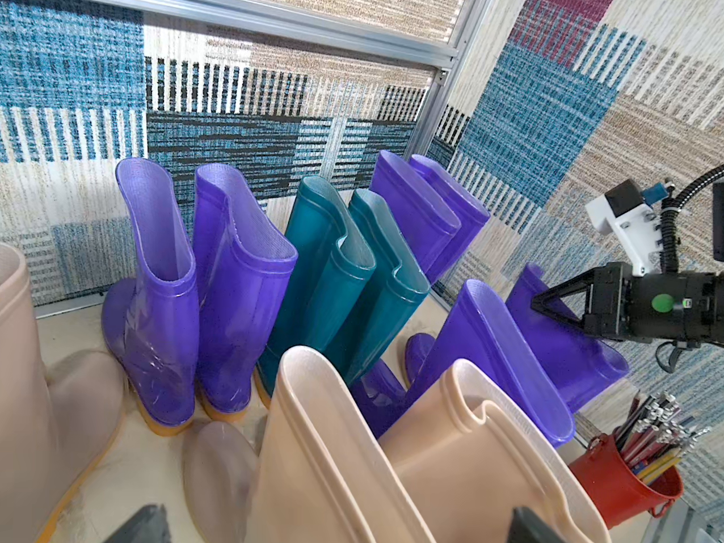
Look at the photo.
Q: How far am I from the beige boot at (310, 525), measured at the fingertips in cm? Digits only.
A: 15.5
Q: What distance lies between the tall purple rain boot at (151, 304) and the tips of the gripper in cm? Digits only.
A: 25.9
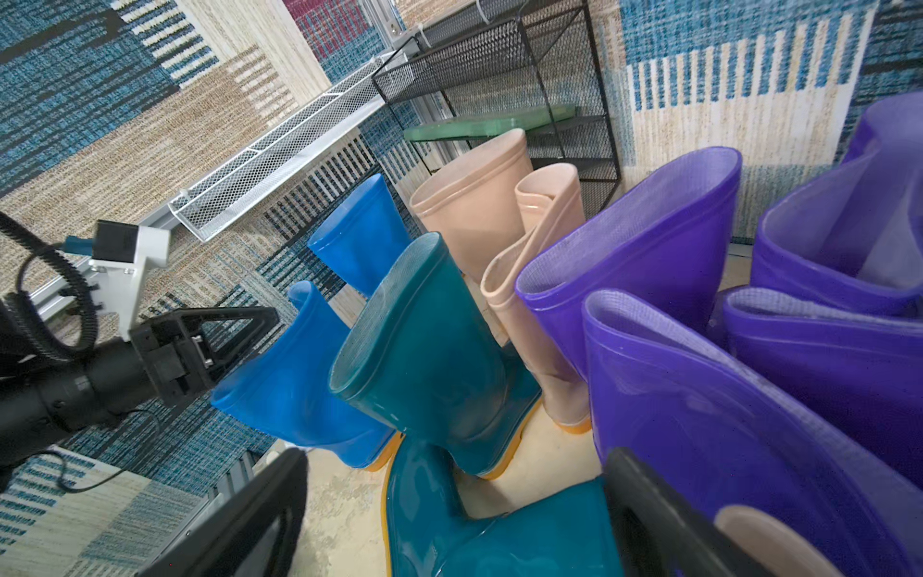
Q: How far am I from the beige boot at (549, 189), measured at the fingertips in cm? Digits only.
A: 25.6
Q: What distance lies between the teal boot at (424, 371) and the tips of the gripper in cm? Digits only.
A: 20.5
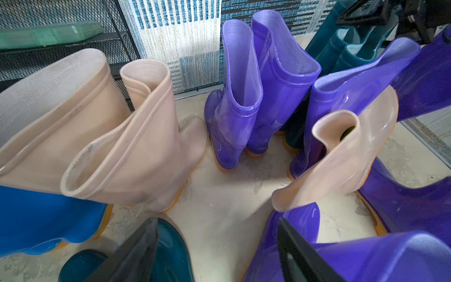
Q: How far am I from the beige boot at (64, 105), measured at the fingertips in cm? Digits only.
A: 18.6
Q: What distance lies between the purple boot at (232, 104) and the tips of the gripper in cm? Digits only.
A: 11.3
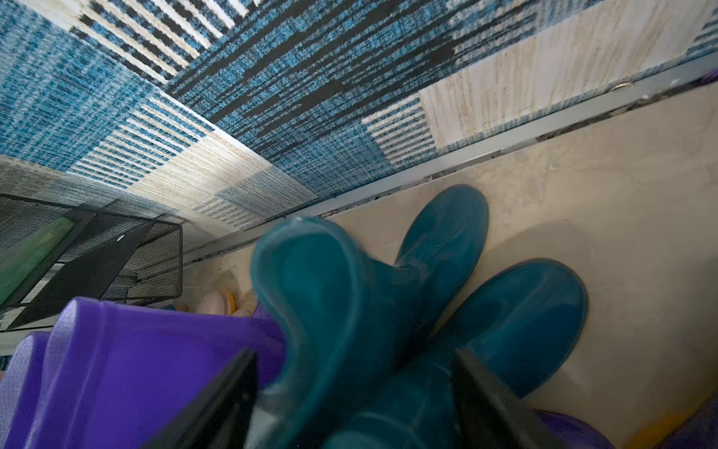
Q: How far am I from the teal boot at (519, 320), measured at the fingertips in cm? Digits only.
A: 18.9
